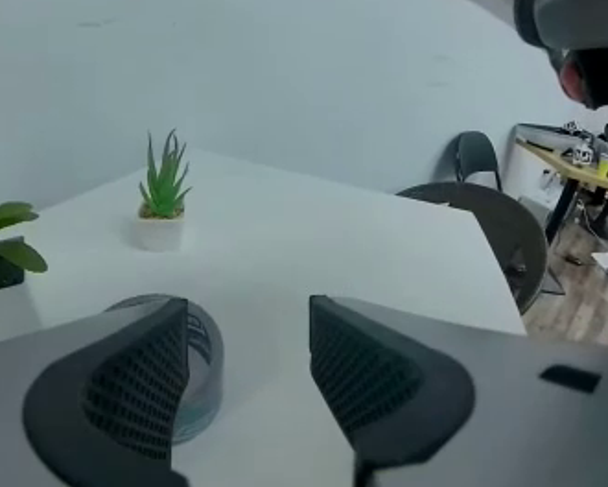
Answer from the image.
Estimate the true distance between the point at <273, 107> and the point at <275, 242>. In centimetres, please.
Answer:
42.5 cm
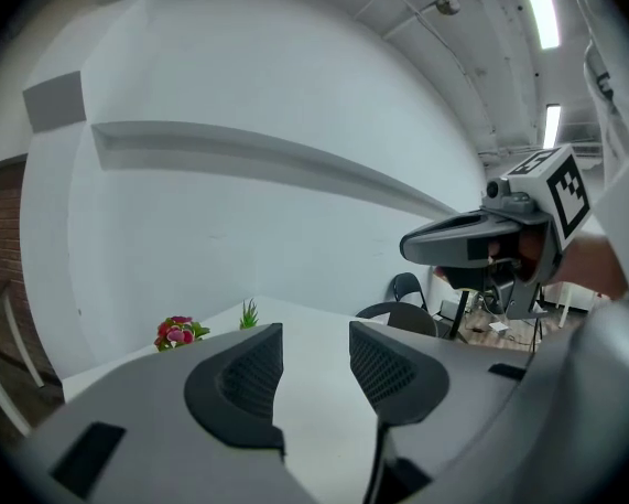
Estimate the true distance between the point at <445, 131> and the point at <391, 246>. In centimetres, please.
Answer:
172.0 cm
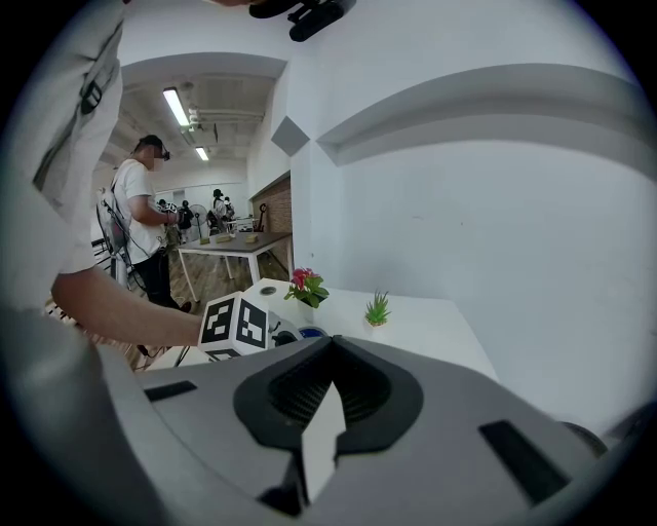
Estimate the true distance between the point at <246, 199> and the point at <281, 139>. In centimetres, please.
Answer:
436.9 cm
